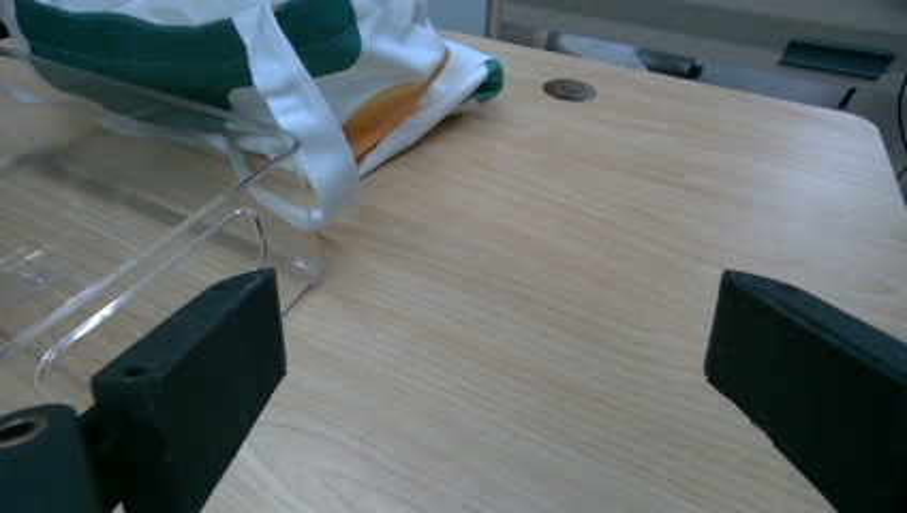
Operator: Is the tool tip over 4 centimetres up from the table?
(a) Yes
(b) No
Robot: a
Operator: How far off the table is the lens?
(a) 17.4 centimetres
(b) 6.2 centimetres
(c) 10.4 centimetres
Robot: a
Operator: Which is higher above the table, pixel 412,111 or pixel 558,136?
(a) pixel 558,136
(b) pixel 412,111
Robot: b
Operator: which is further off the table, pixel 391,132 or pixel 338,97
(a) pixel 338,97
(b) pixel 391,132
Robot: a
